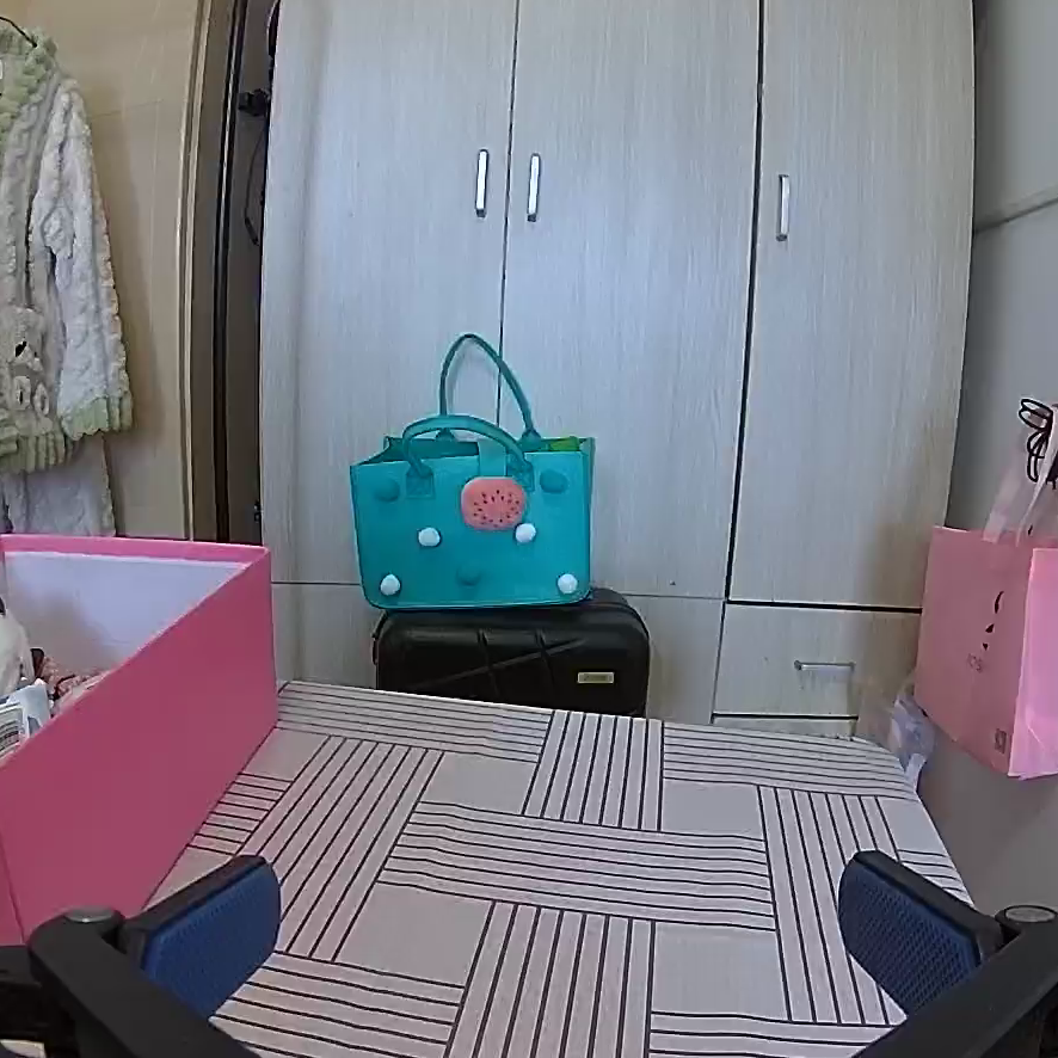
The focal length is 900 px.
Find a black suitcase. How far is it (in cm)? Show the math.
Pixel: (546, 657)
Endpoints: (374, 634), (650, 654)
Size in pixels = √((650 - 374)² + (654 - 634)²) = 277 px
True size ≈ 35.4 cm
Distance = focal length · true size / size in pixels = 900 · 35.4 / 277 = 115.0 cm
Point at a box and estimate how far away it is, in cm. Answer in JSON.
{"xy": [88, 813], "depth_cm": 30.2}
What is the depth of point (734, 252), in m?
1.161
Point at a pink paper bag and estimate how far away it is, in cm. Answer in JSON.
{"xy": [997, 603], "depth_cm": 98.7}
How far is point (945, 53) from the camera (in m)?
1.039
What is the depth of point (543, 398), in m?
1.232
